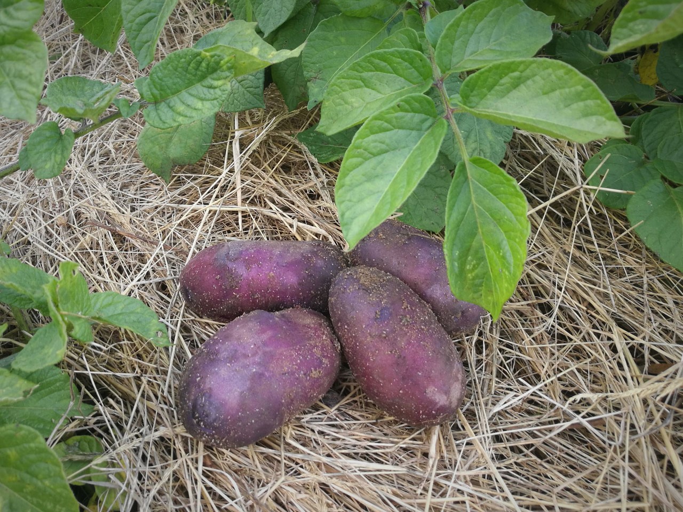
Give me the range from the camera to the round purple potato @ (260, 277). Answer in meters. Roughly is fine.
0.41 m
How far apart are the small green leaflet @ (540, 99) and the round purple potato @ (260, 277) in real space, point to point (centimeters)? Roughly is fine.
19 cm
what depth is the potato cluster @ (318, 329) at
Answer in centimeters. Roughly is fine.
40 cm
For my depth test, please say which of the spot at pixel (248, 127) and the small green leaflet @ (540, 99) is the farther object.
The spot at pixel (248, 127)
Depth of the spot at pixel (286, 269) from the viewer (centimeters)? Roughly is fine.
41 cm
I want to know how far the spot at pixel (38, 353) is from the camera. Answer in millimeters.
321 mm
